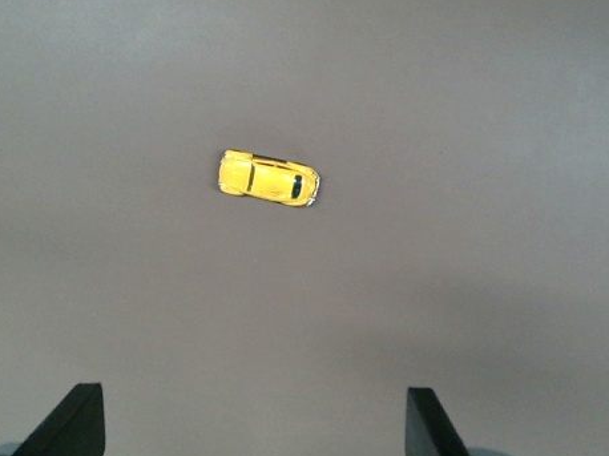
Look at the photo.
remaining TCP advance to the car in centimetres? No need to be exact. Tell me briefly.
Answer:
39 centimeters along the approach axis.
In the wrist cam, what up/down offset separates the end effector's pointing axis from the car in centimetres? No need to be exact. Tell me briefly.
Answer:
Roughly 5 centimeters up.
